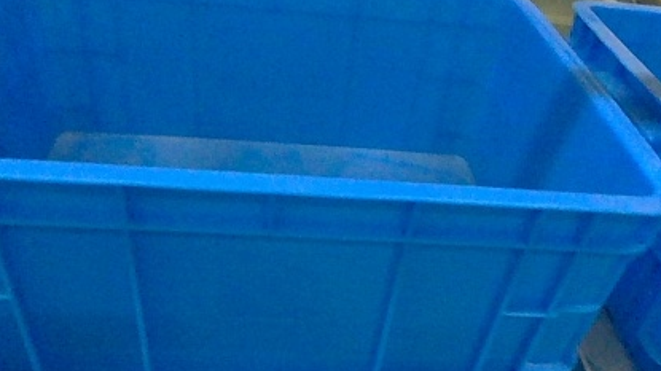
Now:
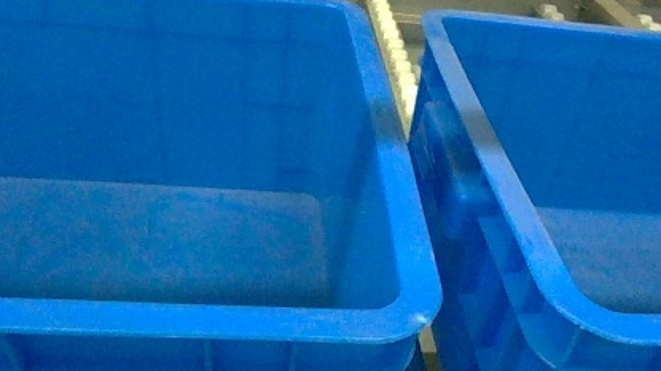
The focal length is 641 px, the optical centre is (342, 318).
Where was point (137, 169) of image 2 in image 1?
[320, 133]
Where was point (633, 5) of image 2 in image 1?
out of view
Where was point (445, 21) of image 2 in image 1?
[593, 9]
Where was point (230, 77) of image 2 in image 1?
[411, 55]
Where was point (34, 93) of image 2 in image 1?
[250, 67]
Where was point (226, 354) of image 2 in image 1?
[548, 225]
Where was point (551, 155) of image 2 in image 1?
hidden
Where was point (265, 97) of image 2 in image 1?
[436, 72]
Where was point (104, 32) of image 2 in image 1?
[318, 17]
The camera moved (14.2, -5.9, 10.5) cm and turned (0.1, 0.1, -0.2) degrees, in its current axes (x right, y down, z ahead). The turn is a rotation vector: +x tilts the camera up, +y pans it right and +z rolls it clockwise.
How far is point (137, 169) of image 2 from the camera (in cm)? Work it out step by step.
Match in image 1: (320, 133)
Lens distortion: small
Without the rotation = (320, 133) rotated by (-0.1, -0.1, 0.2) degrees = (320, 134)
Disparity in x = 320 - 137 = 183 px
Pixels from centre = 320 - 342 = -22 px
Depth = (focal length * move right - pixels from centre * move ahead) / disparity = (641 * 14.2 - (-22) * 10.5) / 183 = (9102.2 - (-231)) / 183 = 9333.2 / 183 = 51.0 cm
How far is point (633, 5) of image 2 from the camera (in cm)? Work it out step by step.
Match in image 1: out of view, so can't triangulate
Estimated depth ≈ 103.1 cm
